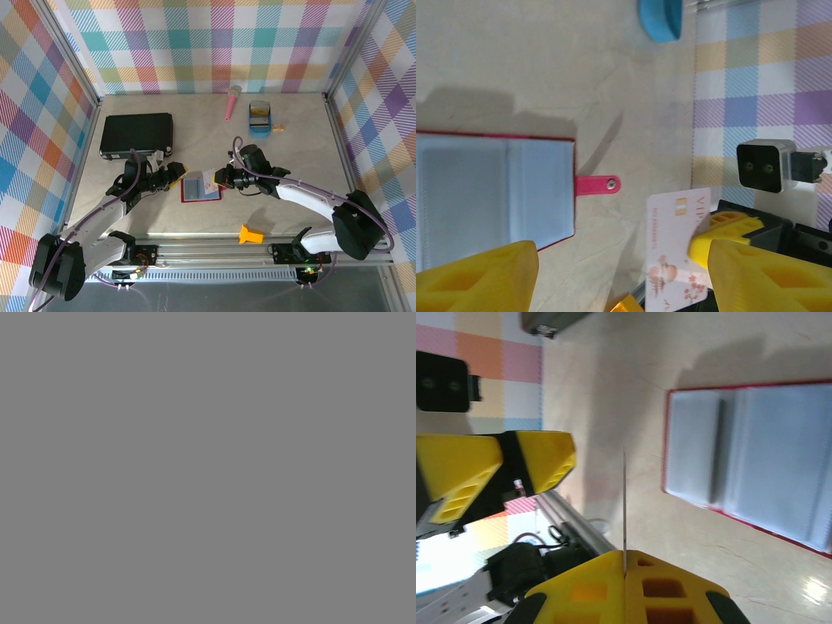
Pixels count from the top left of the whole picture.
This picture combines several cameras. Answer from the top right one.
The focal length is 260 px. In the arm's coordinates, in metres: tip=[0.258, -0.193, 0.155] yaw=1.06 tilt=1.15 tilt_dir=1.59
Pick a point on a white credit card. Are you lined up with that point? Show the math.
White credit card: pixel (675, 247)
Spot straight below the gripper: (437, 220)
Gap right in the image ~ 0.087 m
Gap up in the image ~ -0.025 m
Image right, in the arm's axes = (cos(yaw), sin(yaw)) = (cos(1.06), sin(1.06)) = (0.489, 0.872)
Image up, in the arm's axes = (-sin(yaw), cos(yaw)) = (-0.872, 0.489)
Move = gap right * image right + gap up * image up = 0.087 * (0.489, 0.872) + (-0.025) * (-0.872, 0.489) = (0.064, 0.064) m
New position = tip + move = (0.258, -0.193) + (0.064, 0.064) = (0.322, -0.129) m
Distance to move = sqrt(0.064**2 + 0.064**2) = 0.091 m
Lined up (within 0.02 m)? 0.091 >= 0.02, so no
